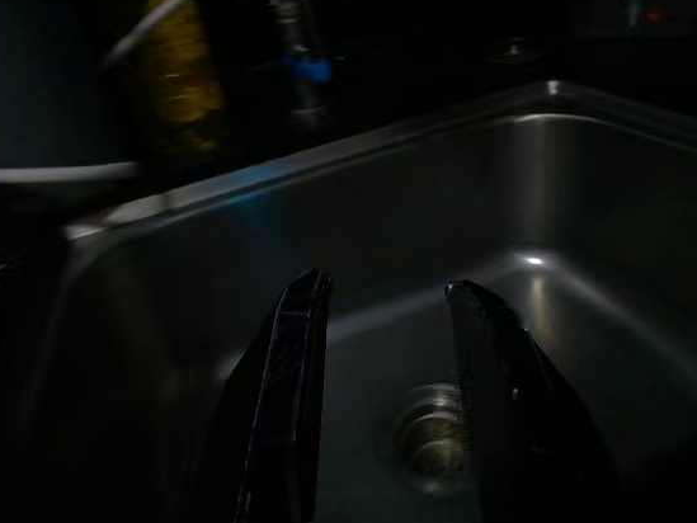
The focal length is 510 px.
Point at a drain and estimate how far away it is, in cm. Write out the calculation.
Location: (429, 439)
Endpoints: (422, 387), (438, 492)
Size in the image = √((438 - 422)² + (492 - 387)²) = 106 px
Actual size ≈ 9.5 cm
Depth = focal length · actual size / size in the image = 510 · 9.5 / 106 = 45.7 cm
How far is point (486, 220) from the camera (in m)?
0.549
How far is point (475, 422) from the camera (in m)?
0.079
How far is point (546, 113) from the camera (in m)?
0.504
